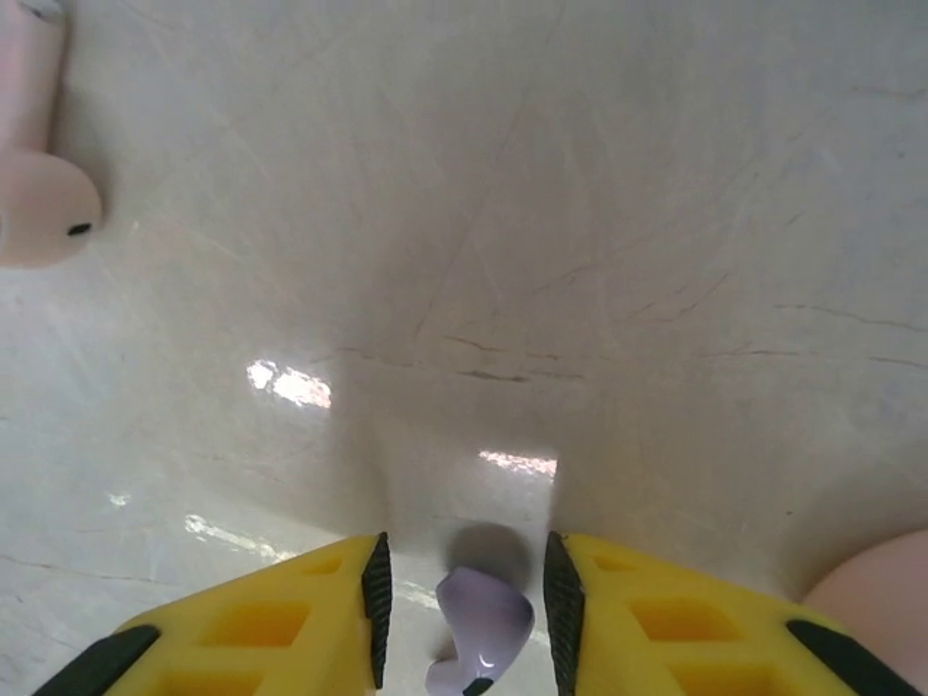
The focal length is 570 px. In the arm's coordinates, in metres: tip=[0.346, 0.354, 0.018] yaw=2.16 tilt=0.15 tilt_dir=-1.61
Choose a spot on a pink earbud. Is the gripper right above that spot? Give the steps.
Pink earbud: at (50, 202)
Where the gripper would land: (468, 550)
Gap right in the picture ≈ -0.052 m
Gap up in the picture ≈ 0.060 m
Picture right, in the arm's axes = (cos(yaw), sin(yaw)) = (cos(2.16), sin(2.16)) = (-0.556, 0.831)
Picture up, in the arm's axes = (-sin(yaw), cos(yaw)) = (-0.831, -0.556)
Move = gap right × picture right + gap up × picture up = -0.052 × (-0.556, 0.831) + 0.060 × (-0.831, -0.556) = (-0.021, -0.077) m
Goal = tip + move = (0.346, 0.354) + (-0.021, -0.077) = (0.325, 0.277) m
Distance to move = √((-0.021)² + (-0.077)²) = 0.080 m
Lined up (within 0.02 m)? 0.080 ≥ 0.02, so no
